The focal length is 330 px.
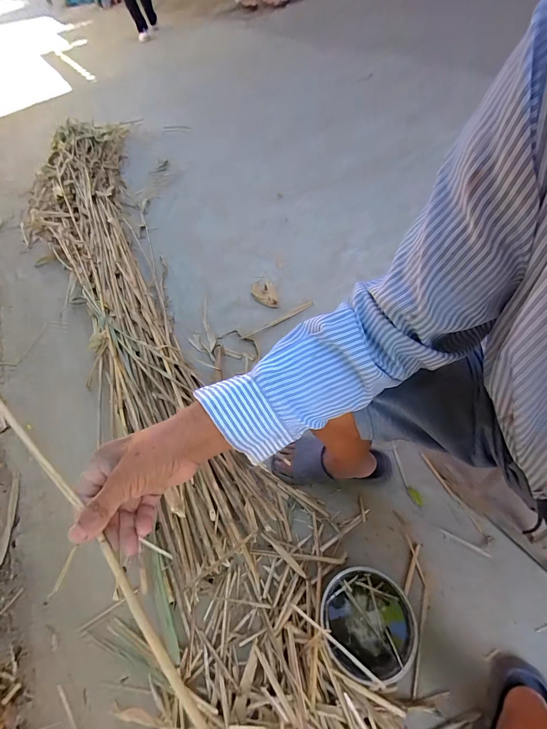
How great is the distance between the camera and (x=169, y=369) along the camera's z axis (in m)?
0.943

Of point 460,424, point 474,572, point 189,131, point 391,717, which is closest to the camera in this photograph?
point 460,424

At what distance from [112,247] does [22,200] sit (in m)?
1.296

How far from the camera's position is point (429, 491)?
2.479 feet

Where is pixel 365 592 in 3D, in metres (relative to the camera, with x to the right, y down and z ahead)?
(0.183, 0.453, 0.660)

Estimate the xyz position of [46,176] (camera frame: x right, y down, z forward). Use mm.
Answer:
(-1248, -1031, 1822)

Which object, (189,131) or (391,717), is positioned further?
(189,131)

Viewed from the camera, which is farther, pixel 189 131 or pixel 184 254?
pixel 189 131

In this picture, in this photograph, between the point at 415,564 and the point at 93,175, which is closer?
the point at 415,564

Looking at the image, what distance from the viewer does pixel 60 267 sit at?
4.555 ft

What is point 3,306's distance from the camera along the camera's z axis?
1.420 m

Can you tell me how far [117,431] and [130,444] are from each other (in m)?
0.630

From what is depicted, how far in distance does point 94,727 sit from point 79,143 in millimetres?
2440

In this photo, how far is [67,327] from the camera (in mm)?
1245

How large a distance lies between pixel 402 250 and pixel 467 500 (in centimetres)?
67.0

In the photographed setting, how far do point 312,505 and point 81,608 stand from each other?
54.6 cm

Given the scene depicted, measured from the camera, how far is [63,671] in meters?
0.673

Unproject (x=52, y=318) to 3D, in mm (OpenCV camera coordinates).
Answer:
(-838, -174, 1257)

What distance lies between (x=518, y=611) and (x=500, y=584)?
0.149ft

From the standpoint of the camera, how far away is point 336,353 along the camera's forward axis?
1.115 feet

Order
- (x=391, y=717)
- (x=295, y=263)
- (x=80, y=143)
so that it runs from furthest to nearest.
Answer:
(x=80, y=143) > (x=295, y=263) > (x=391, y=717)

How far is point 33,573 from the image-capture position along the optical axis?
78.4 cm

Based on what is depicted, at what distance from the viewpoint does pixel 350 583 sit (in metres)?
0.656
